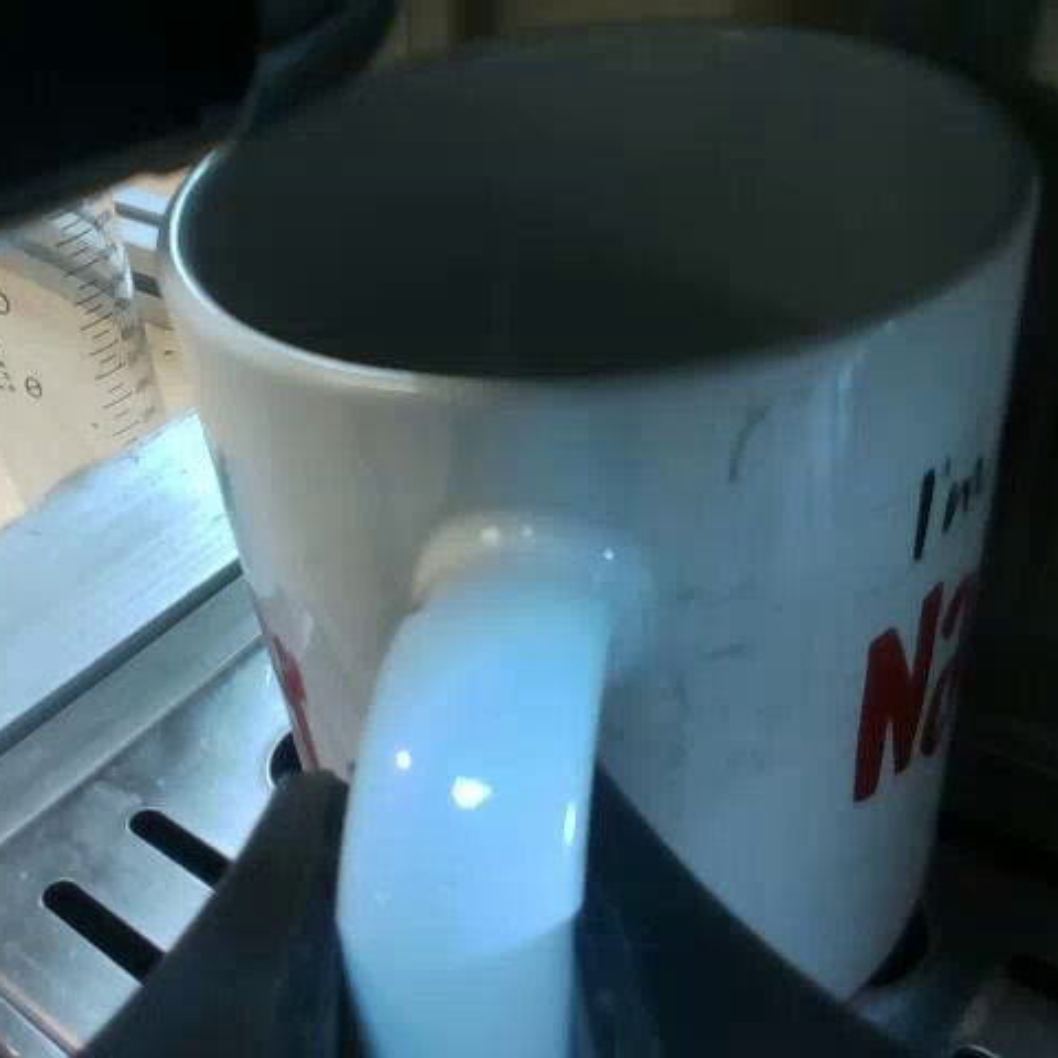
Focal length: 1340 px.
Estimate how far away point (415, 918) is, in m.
0.083
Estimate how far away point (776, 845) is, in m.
0.132
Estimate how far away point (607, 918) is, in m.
0.082
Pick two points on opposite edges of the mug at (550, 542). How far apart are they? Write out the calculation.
Physical span ≈ 7.1 cm
Opposite edges: (259, 602), (995, 453)
Apparent span = √((995 - 259)² + (602 - 453)²) = 751 px
